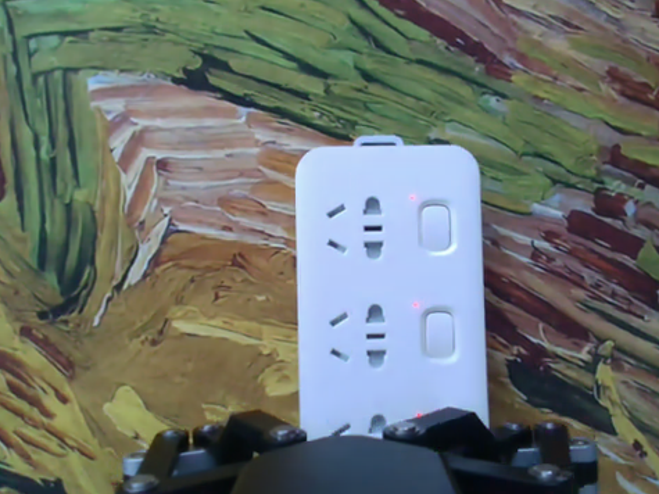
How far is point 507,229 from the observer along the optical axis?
27.2cm

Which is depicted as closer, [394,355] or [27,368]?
[394,355]

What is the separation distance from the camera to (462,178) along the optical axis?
0.24 metres

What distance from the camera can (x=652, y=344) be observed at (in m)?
0.27

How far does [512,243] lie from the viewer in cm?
27.2

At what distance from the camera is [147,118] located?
0.27 meters

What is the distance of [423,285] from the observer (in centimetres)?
24.2

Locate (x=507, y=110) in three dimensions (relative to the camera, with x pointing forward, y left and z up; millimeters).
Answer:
(273, -78, 60)

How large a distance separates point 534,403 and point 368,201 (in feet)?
0.38

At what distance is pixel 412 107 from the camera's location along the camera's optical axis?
0.895 feet

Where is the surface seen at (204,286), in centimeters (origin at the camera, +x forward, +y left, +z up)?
(26.8, 5.3, -1.7)

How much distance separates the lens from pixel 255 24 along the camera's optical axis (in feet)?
0.89

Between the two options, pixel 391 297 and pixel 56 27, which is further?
pixel 56 27

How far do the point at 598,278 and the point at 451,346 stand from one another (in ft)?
0.27

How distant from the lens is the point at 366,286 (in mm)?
242

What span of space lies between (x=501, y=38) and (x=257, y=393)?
18.7cm

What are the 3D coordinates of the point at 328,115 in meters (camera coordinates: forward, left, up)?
(0.271, 0.001, 0.057)

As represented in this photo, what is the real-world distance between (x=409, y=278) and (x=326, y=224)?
0.04 m

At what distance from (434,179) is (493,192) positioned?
42 millimetres

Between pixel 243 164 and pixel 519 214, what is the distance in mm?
122

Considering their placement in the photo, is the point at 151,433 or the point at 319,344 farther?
the point at 151,433
